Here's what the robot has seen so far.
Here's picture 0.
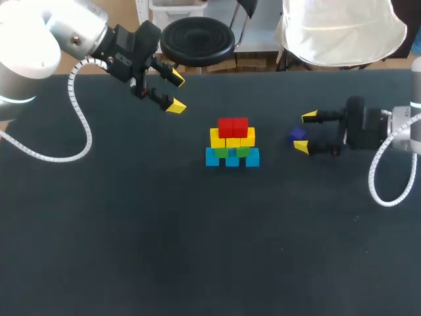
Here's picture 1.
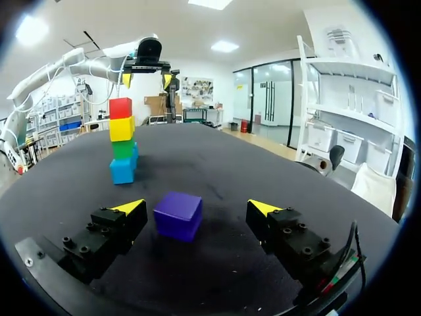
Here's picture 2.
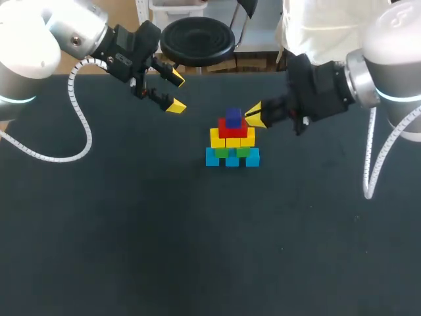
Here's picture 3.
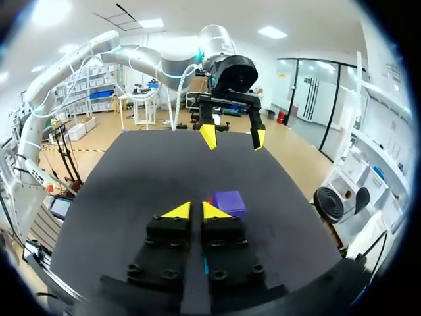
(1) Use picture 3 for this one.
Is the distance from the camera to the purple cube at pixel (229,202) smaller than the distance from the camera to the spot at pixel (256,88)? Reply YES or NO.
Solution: YES
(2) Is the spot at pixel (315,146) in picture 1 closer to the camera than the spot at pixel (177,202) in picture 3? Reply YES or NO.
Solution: NO
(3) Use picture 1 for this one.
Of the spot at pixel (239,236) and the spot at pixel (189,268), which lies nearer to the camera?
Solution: the spot at pixel (189,268)
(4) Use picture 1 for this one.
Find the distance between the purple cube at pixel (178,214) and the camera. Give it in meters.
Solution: 0.09 metres
